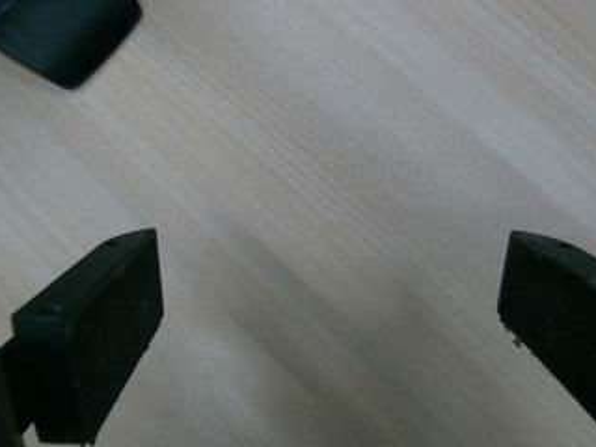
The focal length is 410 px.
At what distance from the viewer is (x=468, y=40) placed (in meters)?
0.133

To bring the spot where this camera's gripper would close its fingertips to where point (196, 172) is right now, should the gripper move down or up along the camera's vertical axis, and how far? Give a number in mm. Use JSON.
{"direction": "up", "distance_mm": 23}

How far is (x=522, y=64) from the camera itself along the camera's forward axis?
5.18 inches

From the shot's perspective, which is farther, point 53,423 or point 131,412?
point 131,412

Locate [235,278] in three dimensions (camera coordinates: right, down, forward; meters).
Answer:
(-0.020, 0.017, 0.128)

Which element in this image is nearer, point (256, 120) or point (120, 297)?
point (120, 297)

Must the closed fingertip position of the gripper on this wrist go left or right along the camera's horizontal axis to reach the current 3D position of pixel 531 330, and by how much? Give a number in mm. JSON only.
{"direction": "right", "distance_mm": 41}

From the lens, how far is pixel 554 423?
120 millimetres

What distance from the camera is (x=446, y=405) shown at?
12.2 cm

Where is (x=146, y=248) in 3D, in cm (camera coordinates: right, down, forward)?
(-3.2, 0.5, 8.5)

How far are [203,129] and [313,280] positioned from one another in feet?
0.201

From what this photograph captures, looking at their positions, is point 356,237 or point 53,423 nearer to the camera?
point 53,423

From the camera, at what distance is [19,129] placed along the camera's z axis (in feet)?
0.448

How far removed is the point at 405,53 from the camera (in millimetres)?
134

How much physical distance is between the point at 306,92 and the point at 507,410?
11.7 centimetres

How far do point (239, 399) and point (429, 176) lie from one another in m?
0.092

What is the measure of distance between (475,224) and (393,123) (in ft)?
0.135

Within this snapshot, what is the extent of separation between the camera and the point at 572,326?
0.242 ft

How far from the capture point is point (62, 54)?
0.427 feet

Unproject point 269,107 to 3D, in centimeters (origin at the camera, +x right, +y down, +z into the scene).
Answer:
(-0.9, -3.8, 13.4)

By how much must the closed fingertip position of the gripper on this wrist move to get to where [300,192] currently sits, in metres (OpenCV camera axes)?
(-0.007, -0.016, 0.018)

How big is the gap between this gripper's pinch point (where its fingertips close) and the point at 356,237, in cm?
1.9

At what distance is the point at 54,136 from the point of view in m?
0.136

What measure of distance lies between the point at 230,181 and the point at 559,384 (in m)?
0.119

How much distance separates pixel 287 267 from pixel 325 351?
28 mm
